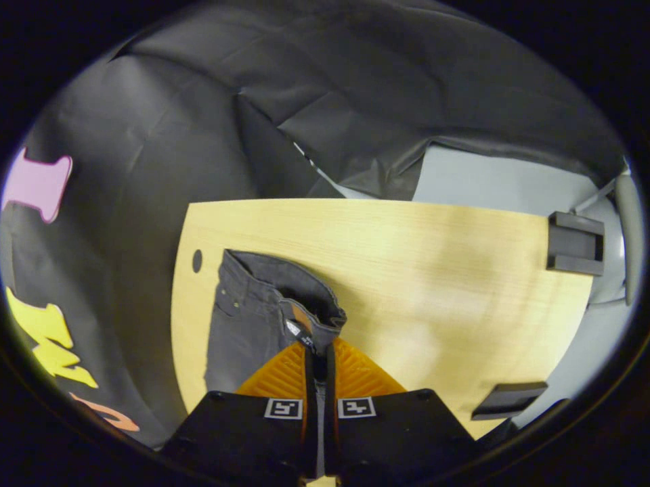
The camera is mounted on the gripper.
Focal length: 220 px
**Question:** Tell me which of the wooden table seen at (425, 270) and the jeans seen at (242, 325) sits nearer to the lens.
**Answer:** the wooden table

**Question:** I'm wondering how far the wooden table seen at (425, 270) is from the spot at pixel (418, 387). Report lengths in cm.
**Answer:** 12.9 cm

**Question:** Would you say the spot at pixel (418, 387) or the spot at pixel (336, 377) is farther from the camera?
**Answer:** the spot at pixel (418, 387)

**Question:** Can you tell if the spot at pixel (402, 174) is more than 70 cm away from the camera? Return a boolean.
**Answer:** true

